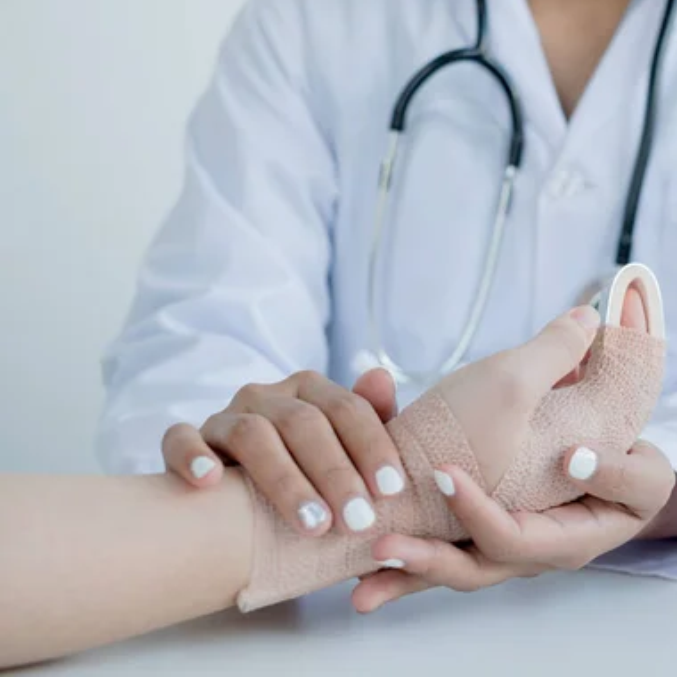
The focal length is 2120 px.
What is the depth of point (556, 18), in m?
1.53
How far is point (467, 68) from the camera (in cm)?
151.3
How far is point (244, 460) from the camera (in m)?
1.06
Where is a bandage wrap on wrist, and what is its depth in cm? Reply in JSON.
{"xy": [448, 444], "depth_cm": 107.6}
